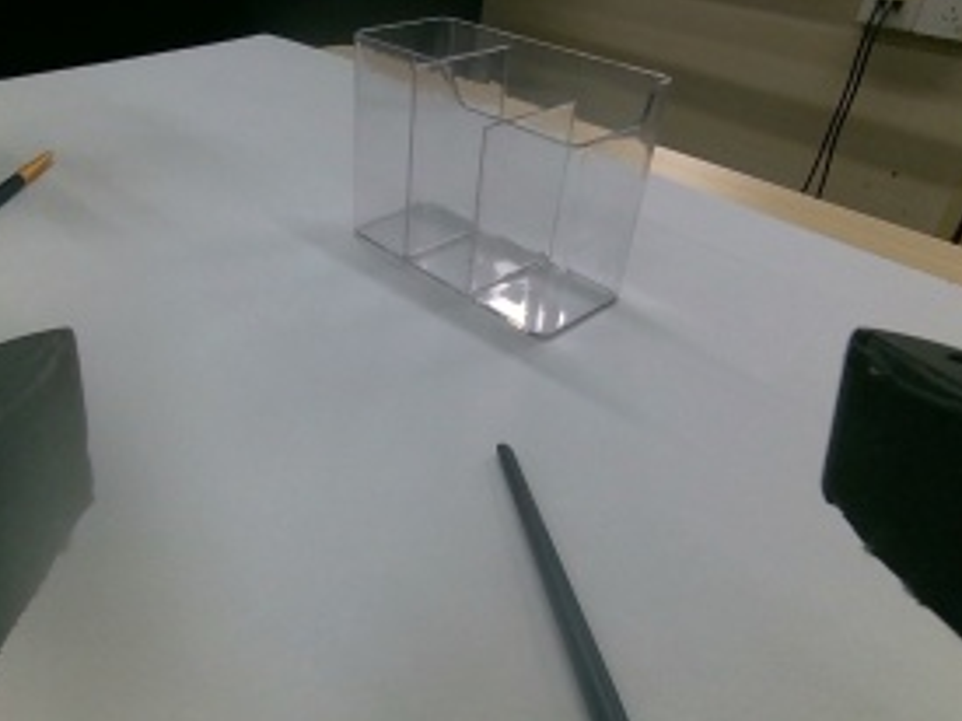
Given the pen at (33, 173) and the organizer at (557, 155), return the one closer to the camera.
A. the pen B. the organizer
B
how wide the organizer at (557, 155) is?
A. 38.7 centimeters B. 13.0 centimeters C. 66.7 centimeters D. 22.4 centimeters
B
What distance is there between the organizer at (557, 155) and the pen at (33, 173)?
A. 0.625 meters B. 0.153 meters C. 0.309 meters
C
